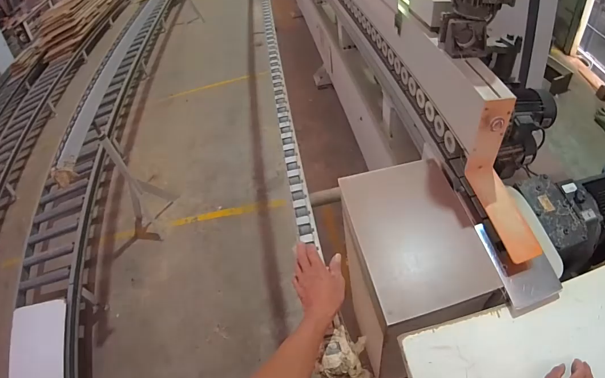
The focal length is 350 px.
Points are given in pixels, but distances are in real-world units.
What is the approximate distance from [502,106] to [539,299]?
0.422 m

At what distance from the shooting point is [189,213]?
2209 mm

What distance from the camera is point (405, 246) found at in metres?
0.722

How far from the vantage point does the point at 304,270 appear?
0.679 metres

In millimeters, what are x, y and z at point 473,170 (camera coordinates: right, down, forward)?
(406, -50, 773)

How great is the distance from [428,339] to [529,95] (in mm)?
714

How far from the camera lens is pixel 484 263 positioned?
663 mm

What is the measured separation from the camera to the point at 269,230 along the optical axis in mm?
1944

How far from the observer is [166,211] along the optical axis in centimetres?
228.2

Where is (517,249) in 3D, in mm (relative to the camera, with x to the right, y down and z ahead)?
(457, 125, 647)

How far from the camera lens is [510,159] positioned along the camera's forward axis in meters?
0.897

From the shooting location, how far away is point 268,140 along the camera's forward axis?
8.614 feet

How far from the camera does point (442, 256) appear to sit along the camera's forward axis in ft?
2.272

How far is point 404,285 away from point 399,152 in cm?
73.0

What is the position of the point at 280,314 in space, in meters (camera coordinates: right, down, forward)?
(-0.113, 0.569, 1.554)
